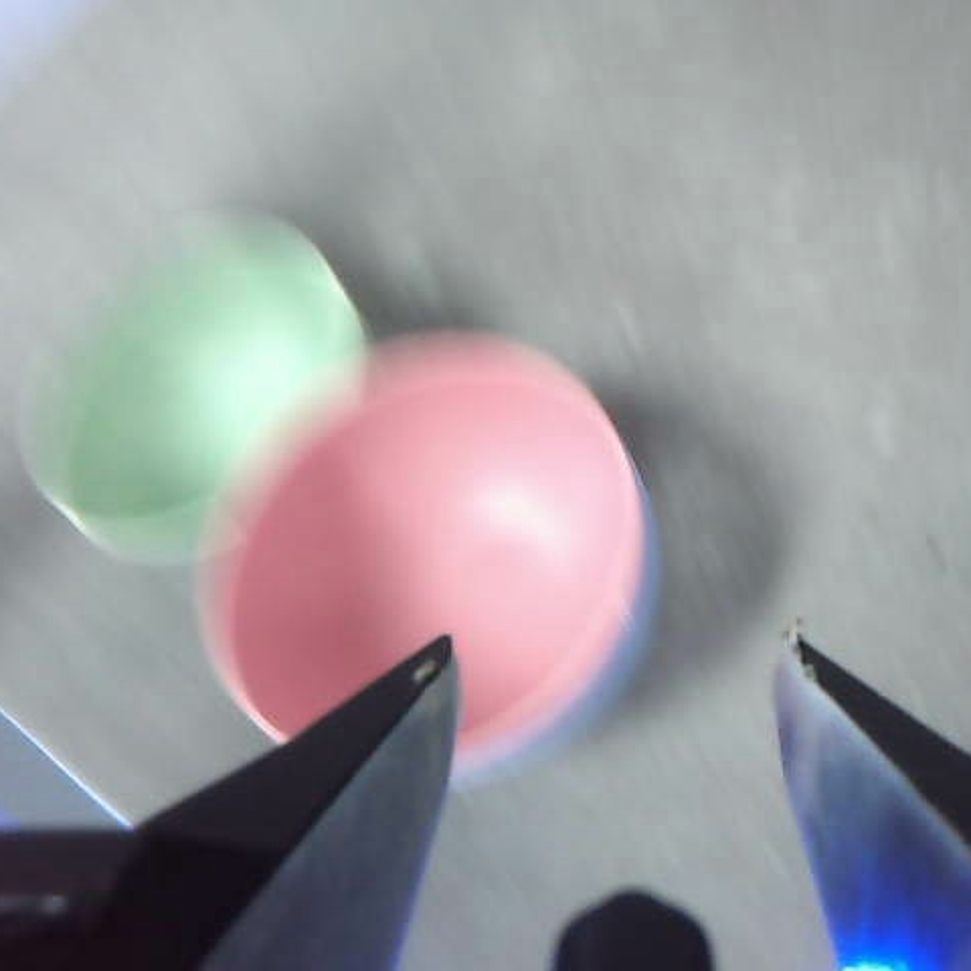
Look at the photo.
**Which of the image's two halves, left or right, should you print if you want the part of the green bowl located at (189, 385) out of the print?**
right

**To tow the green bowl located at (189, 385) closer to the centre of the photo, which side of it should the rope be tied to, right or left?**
right

